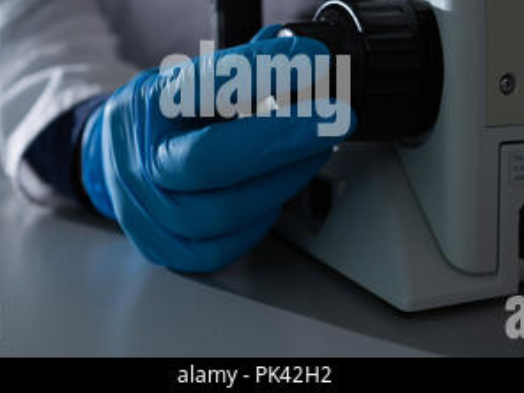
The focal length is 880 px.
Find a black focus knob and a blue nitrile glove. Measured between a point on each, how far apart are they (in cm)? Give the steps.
Black focus knob: pixel (385, 62), depth ≈ 43.4 cm
Blue nitrile glove: pixel (199, 163), depth ≈ 45.1 cm
Difference in the image plane ≈ 10.6 cm
Depth difference = 45.1 - 43.4 = 1.7 cm
Straight-line distance = √(difference in the image plane² + depth difference²) = √(10.6² + 1.7²) = 10.7 cm
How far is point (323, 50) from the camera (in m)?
0.432
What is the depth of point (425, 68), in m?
0.434
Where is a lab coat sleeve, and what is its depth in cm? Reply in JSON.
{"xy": [38, 9], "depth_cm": 78.4}
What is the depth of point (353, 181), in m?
0.479
